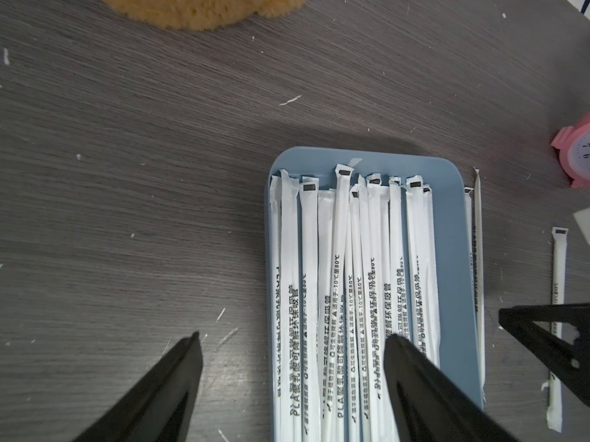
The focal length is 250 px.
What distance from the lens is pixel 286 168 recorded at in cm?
19.8

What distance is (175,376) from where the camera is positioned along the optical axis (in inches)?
3.12

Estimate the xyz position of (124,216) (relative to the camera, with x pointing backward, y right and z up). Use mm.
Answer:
(-164, -116, 3)

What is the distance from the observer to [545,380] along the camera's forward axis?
0.331 m

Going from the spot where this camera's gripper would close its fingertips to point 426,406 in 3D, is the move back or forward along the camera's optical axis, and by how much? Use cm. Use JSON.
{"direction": "back", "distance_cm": 3.0}

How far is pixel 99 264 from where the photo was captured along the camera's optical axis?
157 mm

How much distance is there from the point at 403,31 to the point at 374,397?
0.347m

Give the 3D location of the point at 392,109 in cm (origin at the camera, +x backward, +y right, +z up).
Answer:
(-26.2, 10.2, 11.1)

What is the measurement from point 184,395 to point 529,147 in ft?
1.564

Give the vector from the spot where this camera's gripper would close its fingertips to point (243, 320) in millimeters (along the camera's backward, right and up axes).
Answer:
(-95, -36, -24)

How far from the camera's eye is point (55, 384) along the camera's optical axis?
146 mm

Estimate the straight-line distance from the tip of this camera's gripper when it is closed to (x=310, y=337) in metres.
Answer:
0.112

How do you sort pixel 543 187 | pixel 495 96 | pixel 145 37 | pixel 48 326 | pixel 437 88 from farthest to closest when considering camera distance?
pixel 543 187
pixel 495 96
pixel 437 88
pixel 145 37
pixel 48 326

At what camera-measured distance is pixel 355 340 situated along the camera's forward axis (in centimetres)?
21.5

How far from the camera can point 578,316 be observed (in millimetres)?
189

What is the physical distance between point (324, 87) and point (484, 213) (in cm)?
24.1

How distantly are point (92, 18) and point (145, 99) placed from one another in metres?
0.060

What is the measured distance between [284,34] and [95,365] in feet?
0.912

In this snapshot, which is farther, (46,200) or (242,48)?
(242,48)

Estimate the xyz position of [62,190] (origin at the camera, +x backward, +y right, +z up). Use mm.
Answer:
(-152, -149, 18)

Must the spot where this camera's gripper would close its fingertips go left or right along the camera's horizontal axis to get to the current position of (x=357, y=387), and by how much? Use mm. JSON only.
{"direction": "right", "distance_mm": 55}

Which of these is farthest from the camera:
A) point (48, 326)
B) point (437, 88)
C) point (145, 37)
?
point (437, 88)

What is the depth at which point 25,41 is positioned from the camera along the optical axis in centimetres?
14.8

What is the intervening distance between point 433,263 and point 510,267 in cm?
14.5

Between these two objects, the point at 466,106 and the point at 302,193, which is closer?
the point at 302,193

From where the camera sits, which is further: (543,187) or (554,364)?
(543,187)

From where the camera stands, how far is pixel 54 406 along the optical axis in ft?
0.477
